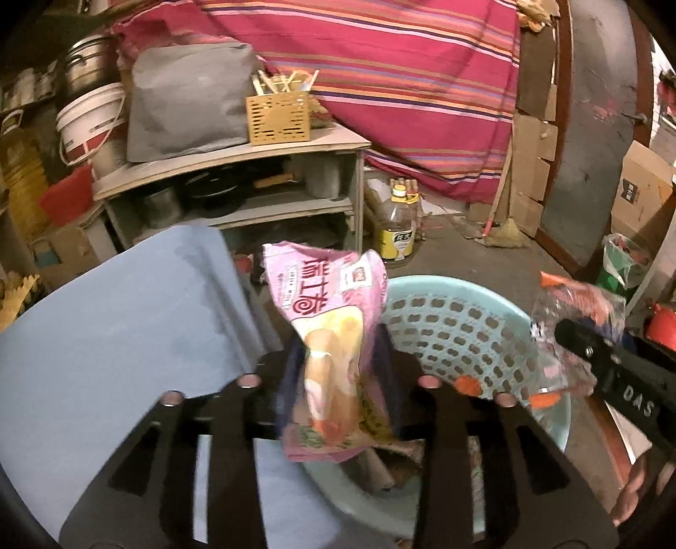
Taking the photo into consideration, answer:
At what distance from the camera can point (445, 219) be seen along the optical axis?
55.50 inches

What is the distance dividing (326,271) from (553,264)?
1.56m

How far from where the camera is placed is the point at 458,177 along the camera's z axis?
1155 millimetres

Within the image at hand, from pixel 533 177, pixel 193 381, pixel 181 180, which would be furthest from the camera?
pixel 533 177

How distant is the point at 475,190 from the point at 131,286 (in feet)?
4.92

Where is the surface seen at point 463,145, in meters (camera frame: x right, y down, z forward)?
(0.598, -0.587, 1.045)

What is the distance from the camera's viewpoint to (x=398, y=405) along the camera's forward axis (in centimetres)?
6.9

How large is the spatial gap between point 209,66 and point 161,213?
46.1 cm

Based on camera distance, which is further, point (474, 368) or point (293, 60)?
point (293, 60)

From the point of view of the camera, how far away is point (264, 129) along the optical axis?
0.56 m

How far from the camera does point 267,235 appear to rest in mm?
944

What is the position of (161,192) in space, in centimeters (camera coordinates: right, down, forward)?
(-53.6, -23.2, 63.7)

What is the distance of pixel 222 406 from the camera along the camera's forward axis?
6.2 centimetres

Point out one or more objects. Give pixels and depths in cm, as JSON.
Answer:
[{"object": "pale blue basket", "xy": [456, 333], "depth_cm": 29.1}, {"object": "pink snack wrapper", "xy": [328, 338], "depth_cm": 9.8}, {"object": "blue table", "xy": [118, 329], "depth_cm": 22.8}]

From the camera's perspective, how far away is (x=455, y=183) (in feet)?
3.89

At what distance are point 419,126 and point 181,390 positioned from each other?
3.741 ft

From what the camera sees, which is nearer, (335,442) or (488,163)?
(335,442)

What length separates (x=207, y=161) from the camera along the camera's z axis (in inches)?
20.96
